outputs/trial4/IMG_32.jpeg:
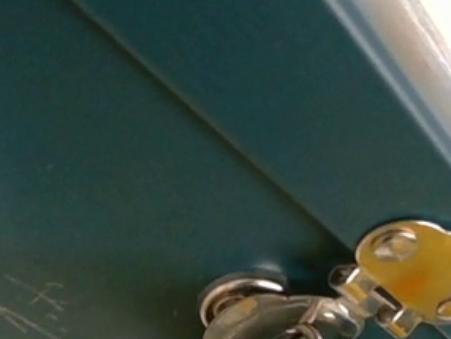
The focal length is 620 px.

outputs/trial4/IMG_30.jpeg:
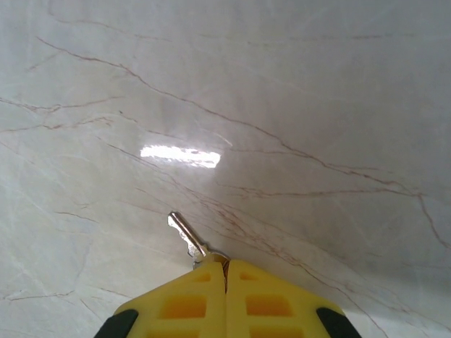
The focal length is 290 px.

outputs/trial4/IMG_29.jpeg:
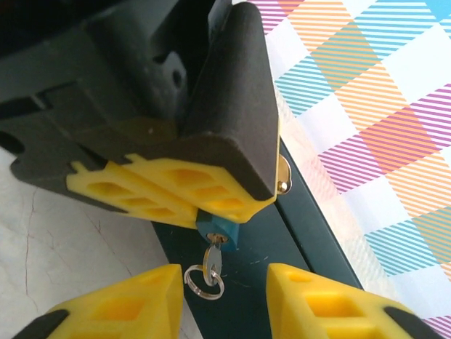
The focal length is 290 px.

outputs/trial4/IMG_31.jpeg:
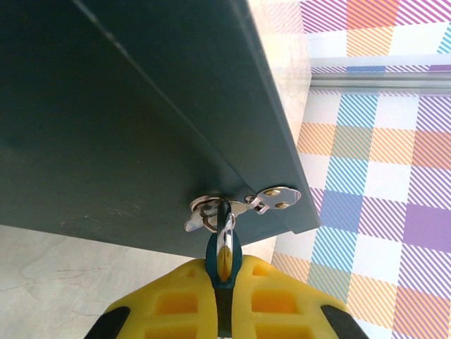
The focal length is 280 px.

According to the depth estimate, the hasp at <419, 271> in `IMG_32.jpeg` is 2.7 inches from the camera.
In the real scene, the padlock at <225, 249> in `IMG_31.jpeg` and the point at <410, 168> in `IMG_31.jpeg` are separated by 27.3 inches, point to point.
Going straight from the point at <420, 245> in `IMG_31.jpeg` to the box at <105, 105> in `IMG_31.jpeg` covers 27.5 inches.
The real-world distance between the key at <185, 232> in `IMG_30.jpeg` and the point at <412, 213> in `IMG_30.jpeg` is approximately 2.5 inches.
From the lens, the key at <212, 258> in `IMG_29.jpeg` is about 4.2 inches away.
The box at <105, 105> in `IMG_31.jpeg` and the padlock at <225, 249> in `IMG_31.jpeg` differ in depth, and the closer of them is the box.
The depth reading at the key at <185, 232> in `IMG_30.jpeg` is 3.6 inches.
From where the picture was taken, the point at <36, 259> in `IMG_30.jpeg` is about 4.9 inches away.
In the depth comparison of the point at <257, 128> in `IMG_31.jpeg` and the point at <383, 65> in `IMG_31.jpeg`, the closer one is the point at <257, 128> in `IMG_31.jpeg`.
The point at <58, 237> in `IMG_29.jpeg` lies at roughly 6.5 inches from the camera.
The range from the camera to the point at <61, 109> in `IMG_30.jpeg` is 3.3 inches.
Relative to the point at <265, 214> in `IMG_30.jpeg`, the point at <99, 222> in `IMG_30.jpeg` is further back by 0.8 inches.
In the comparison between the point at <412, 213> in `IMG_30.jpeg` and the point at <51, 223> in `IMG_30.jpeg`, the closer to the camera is the point at <412, 213> in `IMG_30.jpeg`.
